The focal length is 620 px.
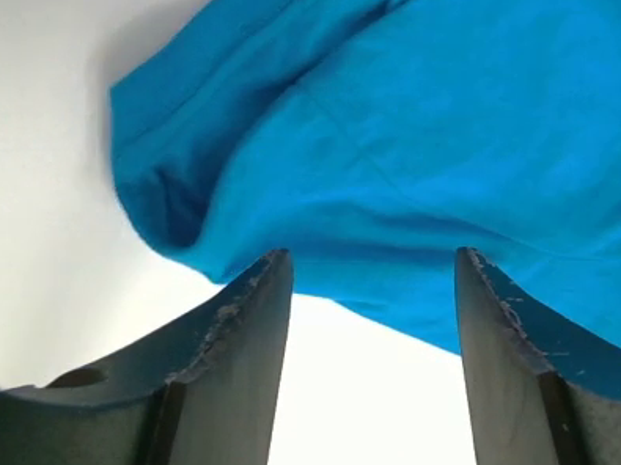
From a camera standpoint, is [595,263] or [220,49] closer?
[220,49]

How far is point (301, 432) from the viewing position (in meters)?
0.29

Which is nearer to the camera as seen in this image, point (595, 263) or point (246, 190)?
point (246, 190)

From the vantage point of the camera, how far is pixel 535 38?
21.3 cm

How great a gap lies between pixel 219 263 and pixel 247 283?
9.8cm

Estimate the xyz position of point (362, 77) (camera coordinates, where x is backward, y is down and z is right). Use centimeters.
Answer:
(-20.9, -5.4, 1.8)

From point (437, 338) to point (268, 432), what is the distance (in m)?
0.15

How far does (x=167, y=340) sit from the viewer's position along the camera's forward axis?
95 millimetres

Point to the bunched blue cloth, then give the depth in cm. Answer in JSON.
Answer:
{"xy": [529, 79], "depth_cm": 22.0}

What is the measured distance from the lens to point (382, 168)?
8.83 inches

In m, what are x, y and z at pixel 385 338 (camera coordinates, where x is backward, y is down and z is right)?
(-0.279, 0.046, 0.034)

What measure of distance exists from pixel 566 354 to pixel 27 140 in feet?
0.59

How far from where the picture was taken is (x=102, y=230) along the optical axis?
0.22 m

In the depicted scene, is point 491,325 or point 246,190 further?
point 246,190

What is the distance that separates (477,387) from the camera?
0.12 metres

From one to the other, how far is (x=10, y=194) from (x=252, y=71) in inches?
3.48

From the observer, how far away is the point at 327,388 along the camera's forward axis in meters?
0.28

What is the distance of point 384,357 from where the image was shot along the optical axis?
28.4 cm
